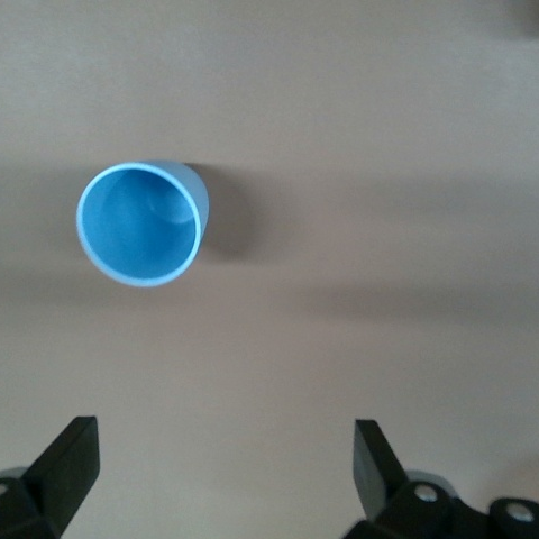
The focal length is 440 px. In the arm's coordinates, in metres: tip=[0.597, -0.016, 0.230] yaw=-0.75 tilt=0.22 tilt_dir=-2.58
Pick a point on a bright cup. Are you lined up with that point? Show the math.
Bright cup: at (142, 212)
Going straight down, the gripper lands at: (258, 254)
Gap right in the picture: about -0.094 m
Gap up in the picture: about 0.041 m
Picture right, in the arm's axes = (cos(yaw), sin(yaw)) = (cos(-0.75), sin(-0.75)) = (0.732, -0.682)
Picture up, in the arm's axes = (-sin(yaw), cos(yaw)) = (0.682, 0.732)
Move = gap right * picture right + gap up * picture up = -0.094 * (0.732, -0.682) + 0.041 * (0.682, 0.732) = (-0.041, 0.094) m
Goal = tip + move = (0.597, -0.016) + (-0.041, 0.094) = (0.556, 0.078) m
Length of the move = sqrt((-0.041)^2 + 0.094^2) = 0.103 m
Lined up (within 0.02 m)? 0.103 >= 0.02, so no
